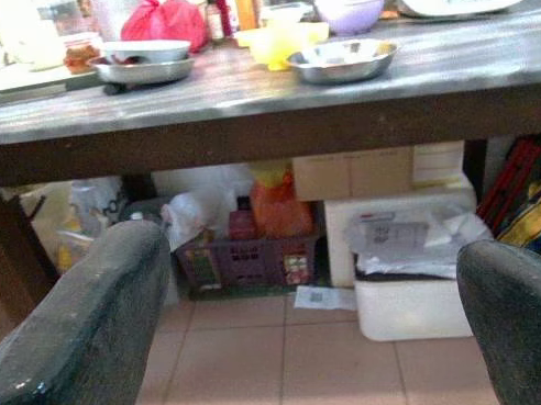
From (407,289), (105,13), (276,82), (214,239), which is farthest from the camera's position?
(214,239)

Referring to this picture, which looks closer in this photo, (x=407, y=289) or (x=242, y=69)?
(x=242, y=69)

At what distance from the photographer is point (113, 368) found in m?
0.070

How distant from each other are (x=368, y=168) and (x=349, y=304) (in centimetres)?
38.2

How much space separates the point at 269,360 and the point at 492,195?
802mm

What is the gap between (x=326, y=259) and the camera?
1.325 meters

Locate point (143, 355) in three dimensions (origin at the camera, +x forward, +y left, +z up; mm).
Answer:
(85, 24, -29)

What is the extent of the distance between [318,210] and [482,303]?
1161mm

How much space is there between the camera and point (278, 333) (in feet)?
3.911

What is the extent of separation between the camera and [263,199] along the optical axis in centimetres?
123.6

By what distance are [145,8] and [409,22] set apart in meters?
0.545

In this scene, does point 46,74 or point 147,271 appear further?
point 46,74

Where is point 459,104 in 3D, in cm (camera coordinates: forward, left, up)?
(57.6, -24.4, 12.6)

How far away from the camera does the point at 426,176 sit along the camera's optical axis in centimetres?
117.0

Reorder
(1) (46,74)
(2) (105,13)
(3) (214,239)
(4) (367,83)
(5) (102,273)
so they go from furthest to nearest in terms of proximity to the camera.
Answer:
(3) (214,239) → (2) (105,13) → (1) (46,74) → (4) (367,83) → (5) (102,273)

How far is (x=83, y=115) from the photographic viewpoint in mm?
641

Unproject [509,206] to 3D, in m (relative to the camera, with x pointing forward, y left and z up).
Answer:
(1.298, -0.706, -0.013)

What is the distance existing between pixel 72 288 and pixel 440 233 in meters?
1.017

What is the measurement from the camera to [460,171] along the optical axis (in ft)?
3.800

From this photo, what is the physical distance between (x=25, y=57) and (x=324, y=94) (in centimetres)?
64.3

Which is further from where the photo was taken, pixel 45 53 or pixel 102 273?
pixel 45 53

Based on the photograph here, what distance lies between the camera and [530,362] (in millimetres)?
72

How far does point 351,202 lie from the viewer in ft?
3.770
